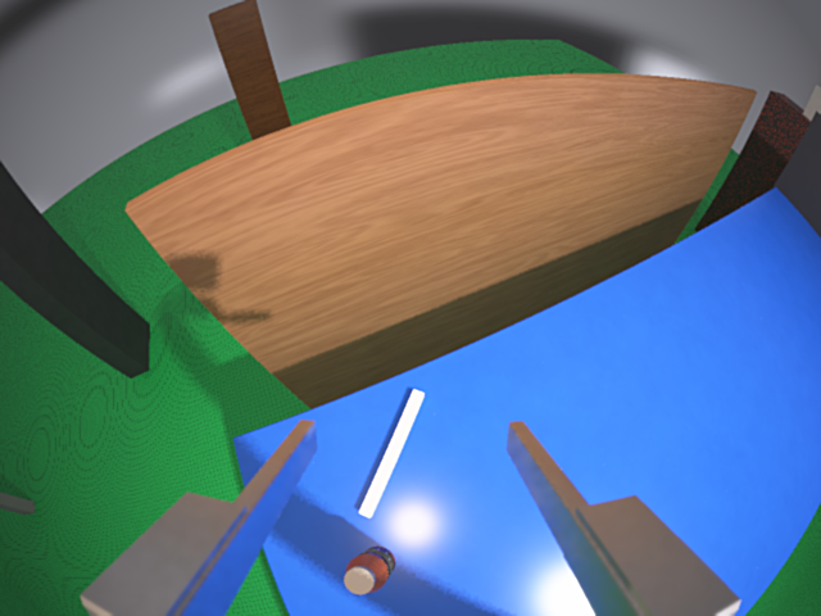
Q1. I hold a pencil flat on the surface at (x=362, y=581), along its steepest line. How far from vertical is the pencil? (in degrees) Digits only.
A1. 90

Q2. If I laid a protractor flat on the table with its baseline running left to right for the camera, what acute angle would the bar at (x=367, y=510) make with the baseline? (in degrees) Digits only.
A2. 68

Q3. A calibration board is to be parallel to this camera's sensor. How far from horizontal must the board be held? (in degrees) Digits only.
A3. 32

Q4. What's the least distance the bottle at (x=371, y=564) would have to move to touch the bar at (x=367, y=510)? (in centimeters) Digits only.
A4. 4

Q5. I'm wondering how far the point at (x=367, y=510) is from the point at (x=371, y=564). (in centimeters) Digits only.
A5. 11

